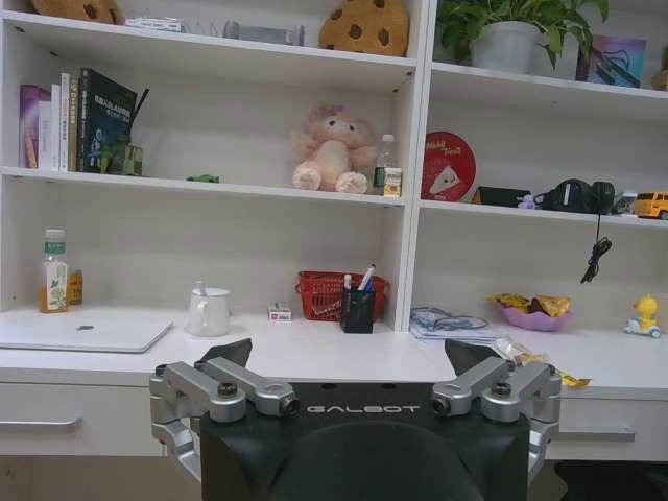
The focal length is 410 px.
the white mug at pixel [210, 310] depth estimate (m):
0.895
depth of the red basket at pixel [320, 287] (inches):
43.2
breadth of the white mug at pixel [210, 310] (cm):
8.6
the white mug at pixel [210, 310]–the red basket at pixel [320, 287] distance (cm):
31.5
